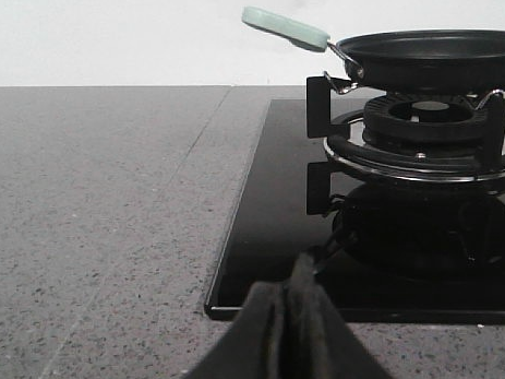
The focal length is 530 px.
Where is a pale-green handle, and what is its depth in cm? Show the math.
Pixel: (310, 37)
Endpoints: (243, 14), (326, 43)
Size in the image = sqrt((326 - 243)**2 + (43 - 14)**2) = 88 px
Physical size ~ 6.1 cm
Distance from the camera = focal length * physical size / size in the image = 530 * 6.1 / 88 = 36.7 cm
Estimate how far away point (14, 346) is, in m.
0.235
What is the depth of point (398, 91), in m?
0.378
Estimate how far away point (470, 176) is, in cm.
38.1
